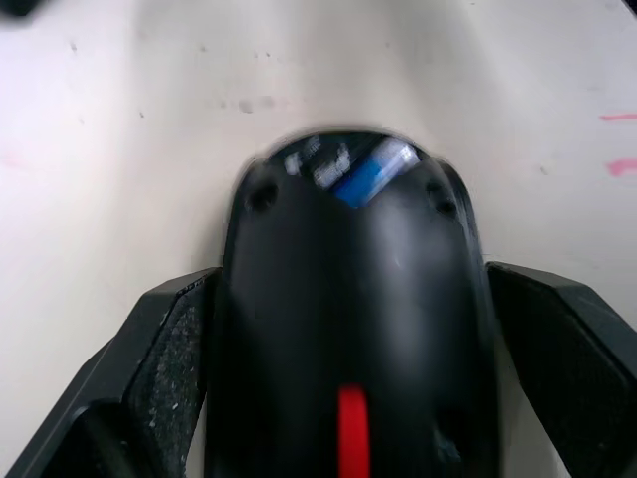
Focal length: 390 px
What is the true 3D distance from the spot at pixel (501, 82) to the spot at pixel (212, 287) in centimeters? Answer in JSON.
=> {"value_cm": 12.9}
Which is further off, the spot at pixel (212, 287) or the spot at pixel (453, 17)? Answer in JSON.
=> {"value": "spot at pixel (453, 17)"}
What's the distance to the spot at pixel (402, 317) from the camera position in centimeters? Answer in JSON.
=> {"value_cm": 7.8}
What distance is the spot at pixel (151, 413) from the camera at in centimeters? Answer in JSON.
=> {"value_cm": 6.0}
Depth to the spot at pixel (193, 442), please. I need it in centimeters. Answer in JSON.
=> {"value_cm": 8.4}
